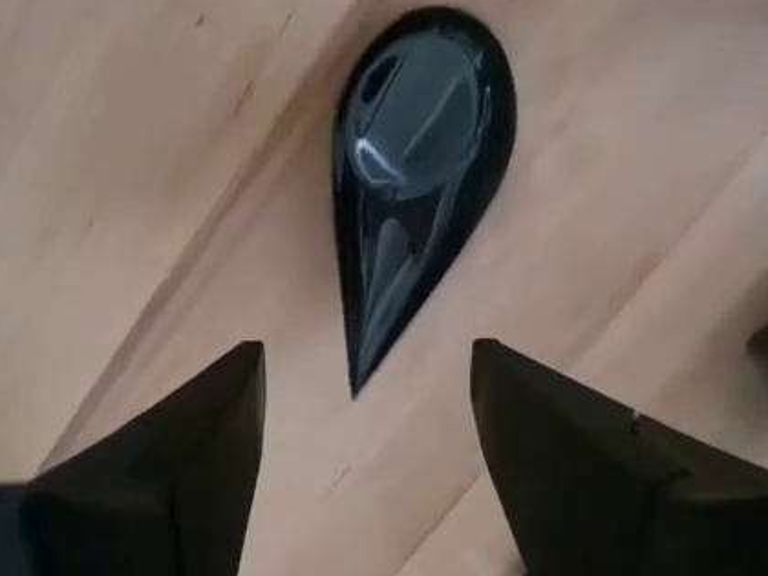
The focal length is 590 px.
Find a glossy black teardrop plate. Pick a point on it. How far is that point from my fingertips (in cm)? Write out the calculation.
Where the fingertips would meet: at (374, 372), depth ≈ 11.0 cm
Glossy black teardrop plate: at (426, 117), depth ≈ 14.3 cm
Forward = object depth − fingertip depth = 14.3 − 11.0 = 3.3 cm
Right of the fingertips ≈ 1.6 cm
Down from the fingertips ≈ -5.5 cm
Straight-line distance = √(forward² + right² + down²) = √(3.3² + 1.6² + (-5.5)²) = 6.6 cm
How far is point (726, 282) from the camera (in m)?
0.21
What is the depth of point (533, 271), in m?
0.19
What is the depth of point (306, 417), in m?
0.18
